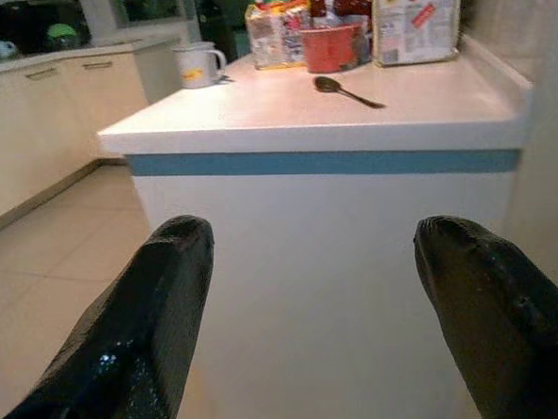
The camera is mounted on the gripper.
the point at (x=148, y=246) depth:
7.8 centimetres
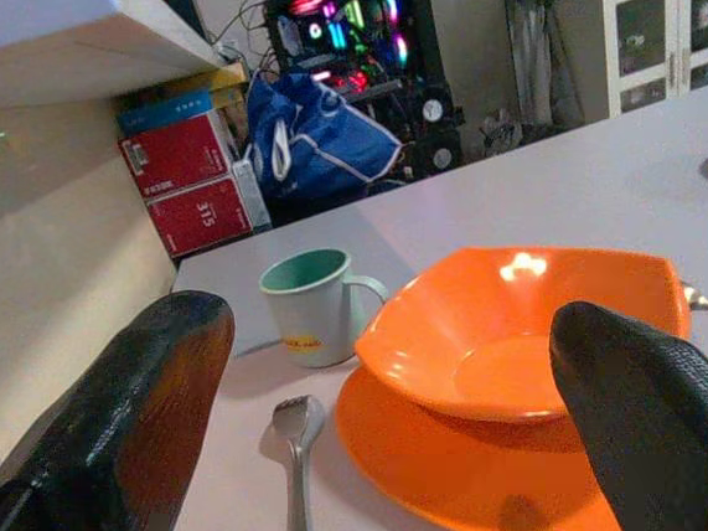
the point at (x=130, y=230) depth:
72.7 centimetres
